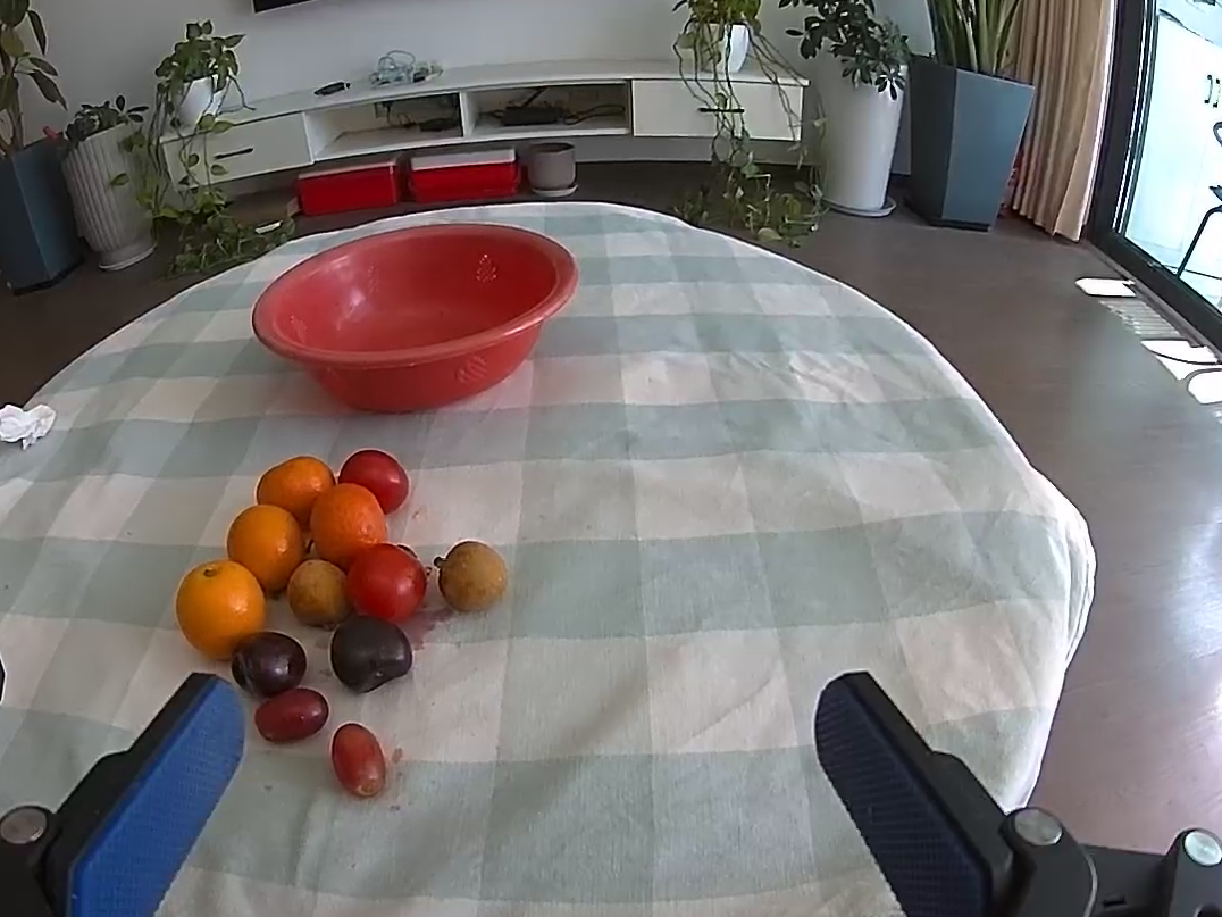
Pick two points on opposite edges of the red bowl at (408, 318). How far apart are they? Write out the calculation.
True size: about 17.4 cm
Edges: (268, 348), (574, 287)
Size in the image = sqrt((574 - 268)^2 + (348 - 287)^2) = 312 px
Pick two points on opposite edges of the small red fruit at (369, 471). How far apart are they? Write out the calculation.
True size: about 3.3 cm
Edges: (348, 458), (407, 496)
Size in the image = sqrt((407 - 348)^2 + (496 - 458)^2) = 70 px
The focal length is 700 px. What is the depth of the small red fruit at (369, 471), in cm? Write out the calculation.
Distance = focal length * true size / size in the image = 700 * 3.3 / 70 = 33.0 cm
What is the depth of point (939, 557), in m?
0.28
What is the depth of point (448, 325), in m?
0.47
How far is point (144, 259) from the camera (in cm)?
212.4
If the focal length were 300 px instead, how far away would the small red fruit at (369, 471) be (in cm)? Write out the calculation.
Distance = focal length * true size / size in the image = 300 * 3.3 / 70 = 14.1 cm
